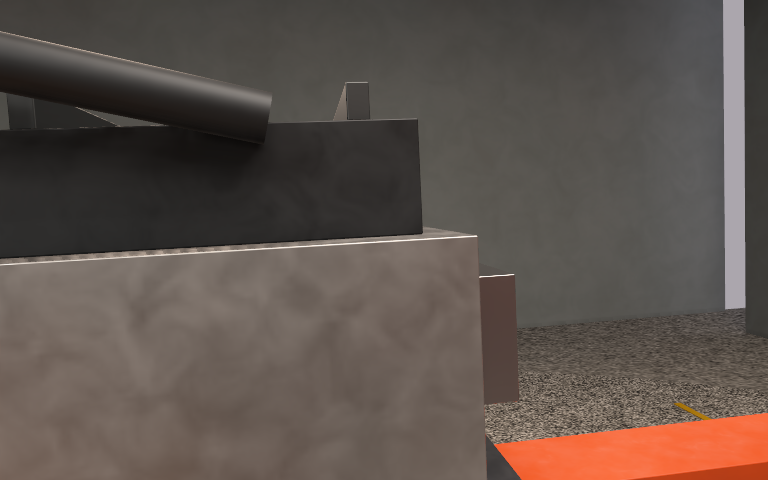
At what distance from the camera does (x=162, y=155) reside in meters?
0.53

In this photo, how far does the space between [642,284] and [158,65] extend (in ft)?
18.79

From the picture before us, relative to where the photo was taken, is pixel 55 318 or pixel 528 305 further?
pixel 528 305

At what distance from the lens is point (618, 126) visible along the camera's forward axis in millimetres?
6152

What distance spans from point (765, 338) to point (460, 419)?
597.5 cm

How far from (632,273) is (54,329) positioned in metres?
6.61

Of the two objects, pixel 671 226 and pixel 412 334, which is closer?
pixel 412 334

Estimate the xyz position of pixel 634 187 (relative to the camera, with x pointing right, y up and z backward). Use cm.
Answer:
(284.0, 59.5, -622.4)

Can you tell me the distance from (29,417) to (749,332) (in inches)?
251.48

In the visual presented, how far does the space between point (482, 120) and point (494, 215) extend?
3.396ft

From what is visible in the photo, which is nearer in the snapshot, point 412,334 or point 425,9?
point 412,334

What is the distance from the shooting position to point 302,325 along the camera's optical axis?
0.50 metres

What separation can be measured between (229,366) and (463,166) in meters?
5.60

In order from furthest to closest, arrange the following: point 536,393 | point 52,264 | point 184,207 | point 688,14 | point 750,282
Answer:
point 688,14
point 750,282
point 536,393
point 184,207
point 52,264

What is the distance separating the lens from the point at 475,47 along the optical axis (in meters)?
5.87

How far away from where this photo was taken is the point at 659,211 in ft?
20.62

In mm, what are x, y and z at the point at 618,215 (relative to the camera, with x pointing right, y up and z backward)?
(2655, 277, -6217)

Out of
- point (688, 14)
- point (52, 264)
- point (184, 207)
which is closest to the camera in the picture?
point (52, 264)

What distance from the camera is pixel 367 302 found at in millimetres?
506

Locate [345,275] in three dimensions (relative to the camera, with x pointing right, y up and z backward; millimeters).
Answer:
(-35, -32, -502)

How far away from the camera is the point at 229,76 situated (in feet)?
18.12

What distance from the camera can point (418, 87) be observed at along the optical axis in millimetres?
5804

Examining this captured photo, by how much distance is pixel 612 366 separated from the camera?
4639 millimetres
